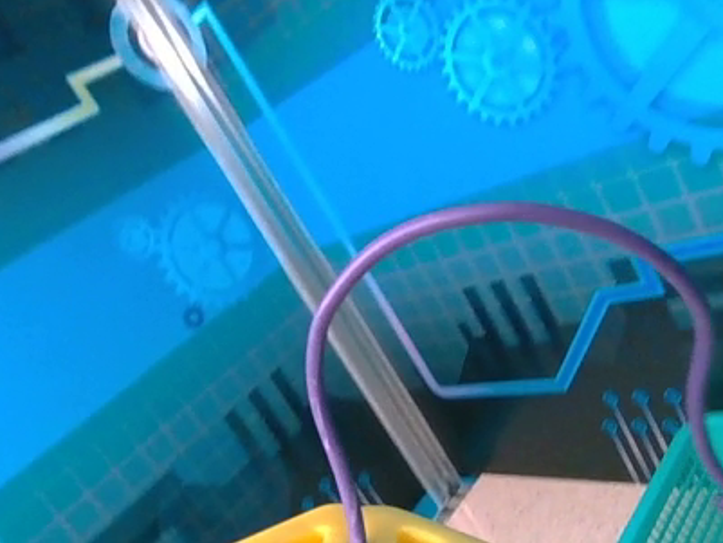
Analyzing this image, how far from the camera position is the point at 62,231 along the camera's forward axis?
800mm

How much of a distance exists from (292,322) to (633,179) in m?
0.500

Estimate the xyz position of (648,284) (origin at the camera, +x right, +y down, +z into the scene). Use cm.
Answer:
(27.8, 1.2, 68.8)

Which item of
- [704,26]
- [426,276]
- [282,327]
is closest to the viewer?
[704,26]

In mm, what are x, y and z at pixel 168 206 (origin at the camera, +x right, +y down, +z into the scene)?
(-243, -82, 888)

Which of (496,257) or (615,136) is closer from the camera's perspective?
(615,136)

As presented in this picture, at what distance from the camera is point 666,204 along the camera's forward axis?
2.079 ft

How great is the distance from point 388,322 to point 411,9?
43.3 centimetres

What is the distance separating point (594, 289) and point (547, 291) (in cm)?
5.5

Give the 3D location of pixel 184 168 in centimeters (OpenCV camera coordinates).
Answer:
(-22.8, -13.2, 90.8)

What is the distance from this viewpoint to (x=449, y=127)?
73.7cm

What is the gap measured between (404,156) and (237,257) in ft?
0.912

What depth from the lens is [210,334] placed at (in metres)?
0.894

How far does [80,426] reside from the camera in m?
0.778

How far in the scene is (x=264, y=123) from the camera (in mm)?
911

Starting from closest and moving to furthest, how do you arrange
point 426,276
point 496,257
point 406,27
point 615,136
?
point 615,136, point 406,27, point 496,257, point 426,276

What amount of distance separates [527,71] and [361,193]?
28.2 centimetres

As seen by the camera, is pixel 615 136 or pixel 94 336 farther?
pixel 94 336

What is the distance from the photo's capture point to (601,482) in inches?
34.22

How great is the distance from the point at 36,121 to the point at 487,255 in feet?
1.758

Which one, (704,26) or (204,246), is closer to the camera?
(704,26)

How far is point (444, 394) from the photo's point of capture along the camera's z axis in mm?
983

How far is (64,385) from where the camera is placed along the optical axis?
775 millimetres
